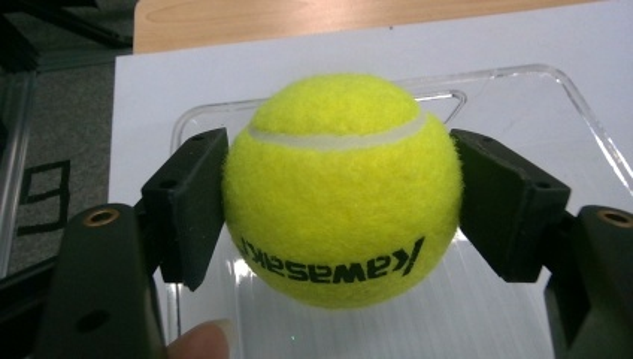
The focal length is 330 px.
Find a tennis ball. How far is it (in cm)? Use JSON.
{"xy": [341, 183], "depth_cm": 7.8}
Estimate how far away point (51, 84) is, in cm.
101.6
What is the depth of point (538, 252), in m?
0.081
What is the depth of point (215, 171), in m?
0.096
